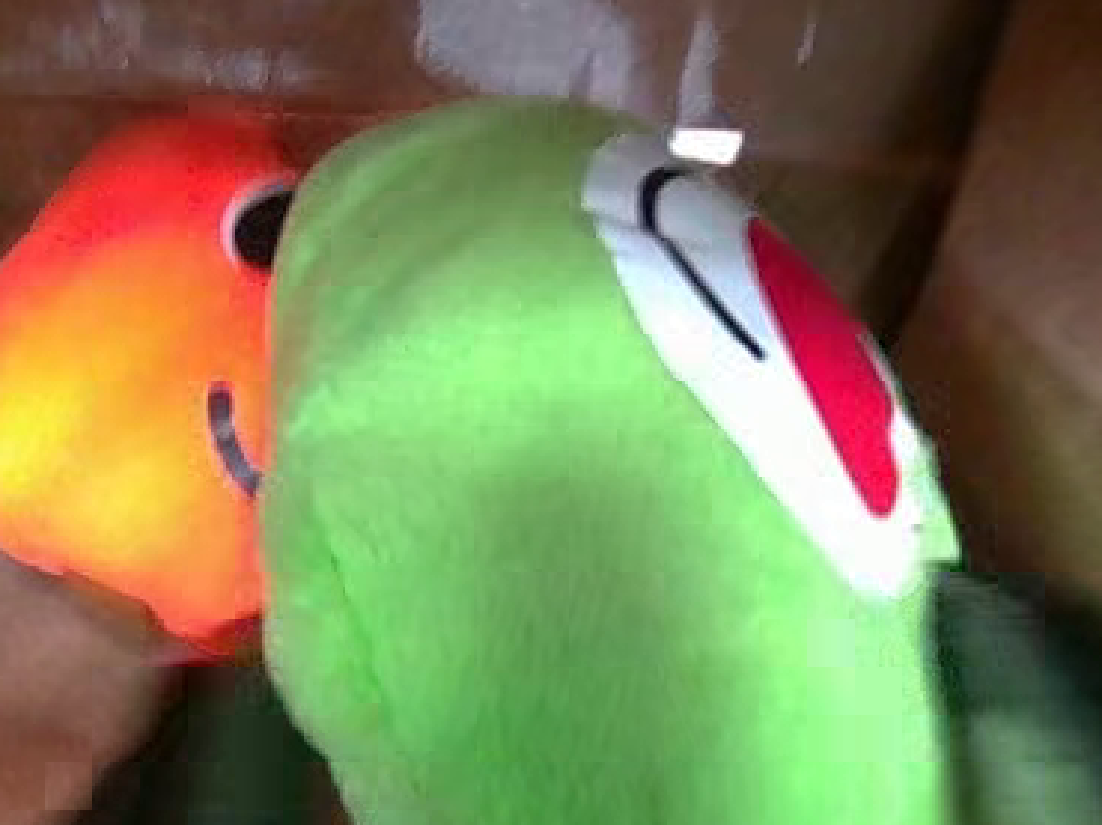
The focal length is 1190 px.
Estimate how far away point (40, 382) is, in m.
0.165
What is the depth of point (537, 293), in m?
0.100
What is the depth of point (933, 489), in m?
0.116
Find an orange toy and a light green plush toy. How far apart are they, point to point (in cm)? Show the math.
Orange toy: pixel (99, 388), depth ≈ 16.5 cm
Light green plush toy: pixel (609, 537), depth ≈ 8.9 cm
Gap in the image plane ≈ 6.4 cm
Depth gap = 16.5 - 8.9 = 7.6 cm
Total distance = √(gap in the image plane² + depth gap²) = √(6.4² + 7.6²) = 9.9 cm
